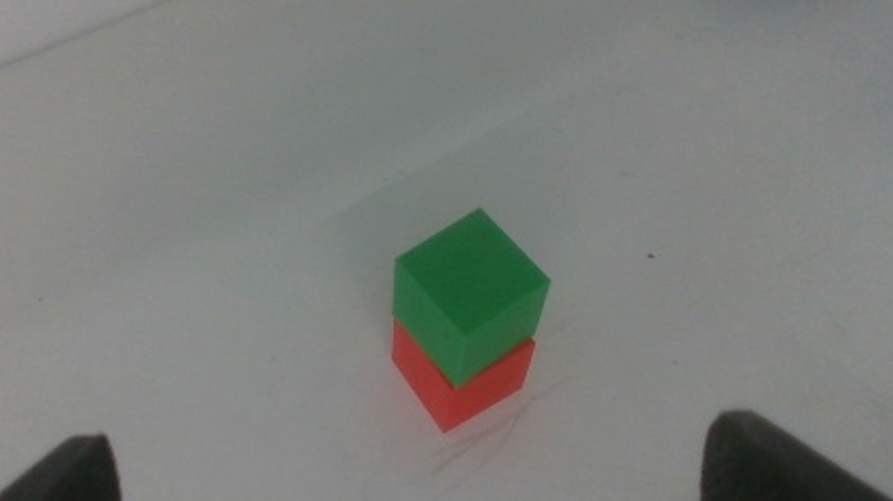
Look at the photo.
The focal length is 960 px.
Q1. Measured side to side, is the green cube larger than 0.03 m? Return a boolean.
A1. true

Q2. For this image, determine the depth of the green cube. Answer in meters. Number only.
A2. 0.411

